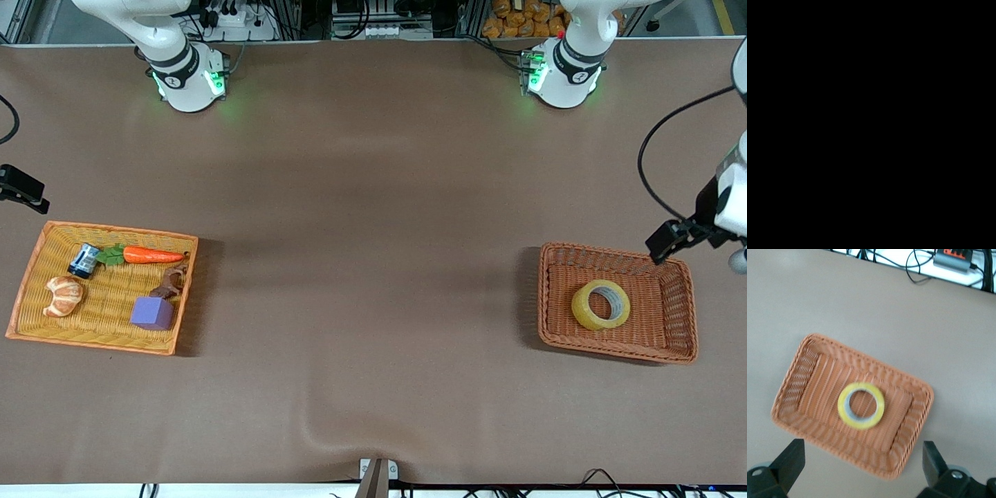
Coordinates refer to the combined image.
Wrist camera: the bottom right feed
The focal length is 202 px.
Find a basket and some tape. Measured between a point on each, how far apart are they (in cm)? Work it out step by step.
Basket: at (798, 383), depth ≈ 52.1 cm
Tape: at (862, 405), depth ≈ 53.5 cm
Difference in the image plane ≈ 17.5 cm
Depth difference = 53.5 - 52.1 = 1.4 cm
Straight-line distance = √(difference in the image plane² + depth difference²) = √(17.5² + 1.4²) = 17.6 cm
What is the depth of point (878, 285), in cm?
54.3
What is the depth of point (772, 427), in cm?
54.1
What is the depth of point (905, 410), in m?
0.527
